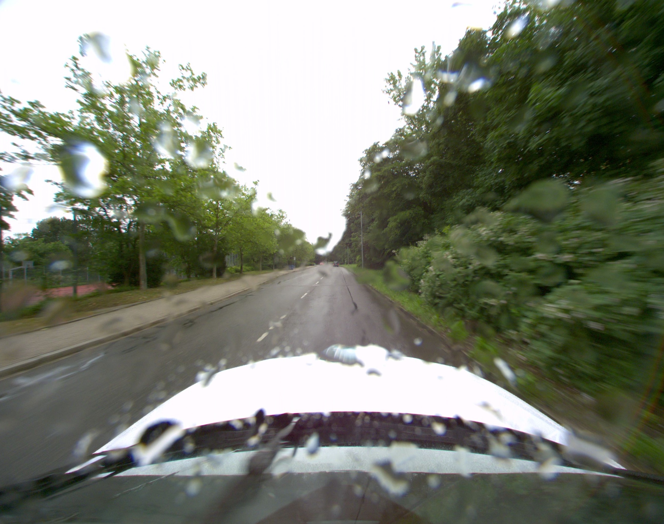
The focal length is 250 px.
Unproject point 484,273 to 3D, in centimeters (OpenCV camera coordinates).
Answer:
(284, 25, 478)

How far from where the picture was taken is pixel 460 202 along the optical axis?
40.5 ft

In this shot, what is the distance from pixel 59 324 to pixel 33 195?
13360 millimetres

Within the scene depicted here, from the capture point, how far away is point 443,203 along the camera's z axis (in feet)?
52.2

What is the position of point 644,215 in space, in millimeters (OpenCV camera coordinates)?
(3765, -546, 3039)

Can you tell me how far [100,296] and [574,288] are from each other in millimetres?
16355

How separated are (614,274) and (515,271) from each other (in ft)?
4.59

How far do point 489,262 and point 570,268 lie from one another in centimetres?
116

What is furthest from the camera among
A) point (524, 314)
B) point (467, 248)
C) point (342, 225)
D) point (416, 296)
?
point (342, 225)

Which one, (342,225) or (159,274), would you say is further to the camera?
(342,225)

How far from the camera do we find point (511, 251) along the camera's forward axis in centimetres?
436

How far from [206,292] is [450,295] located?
1243cm

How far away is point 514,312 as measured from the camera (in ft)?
12.0

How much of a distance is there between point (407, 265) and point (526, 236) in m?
5.10

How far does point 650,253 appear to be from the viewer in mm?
2462

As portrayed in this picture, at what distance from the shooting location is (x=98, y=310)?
29.5 feet

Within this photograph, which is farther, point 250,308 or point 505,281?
point 250,308

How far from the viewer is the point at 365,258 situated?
102 ft

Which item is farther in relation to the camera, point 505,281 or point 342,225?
point 342,225

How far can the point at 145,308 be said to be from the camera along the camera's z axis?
8693 mm

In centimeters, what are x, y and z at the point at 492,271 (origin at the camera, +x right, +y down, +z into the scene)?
(290, 20, 462)

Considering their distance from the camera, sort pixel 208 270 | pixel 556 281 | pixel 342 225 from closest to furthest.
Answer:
pixel 556 281 < pixel 208 270 < pixel 342 225

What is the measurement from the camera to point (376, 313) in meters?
7.47
